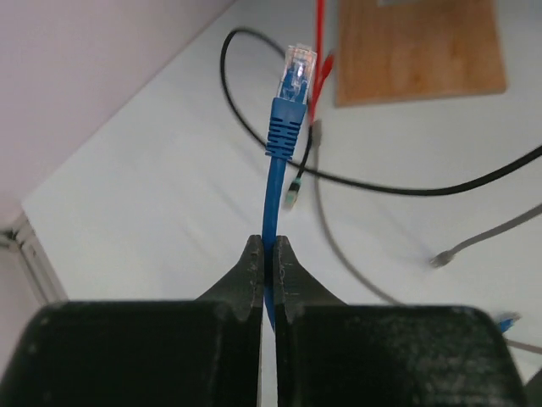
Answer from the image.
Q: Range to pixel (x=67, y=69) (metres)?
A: Depth: 0.510 m.
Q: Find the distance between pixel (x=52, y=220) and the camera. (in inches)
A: Close to 22.1 in.
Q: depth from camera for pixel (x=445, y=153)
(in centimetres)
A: Maybe 42.7 cm.
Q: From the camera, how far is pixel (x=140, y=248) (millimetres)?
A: The depth is 500 mm.
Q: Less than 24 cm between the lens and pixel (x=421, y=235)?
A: no
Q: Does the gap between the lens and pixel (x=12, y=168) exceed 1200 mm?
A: no
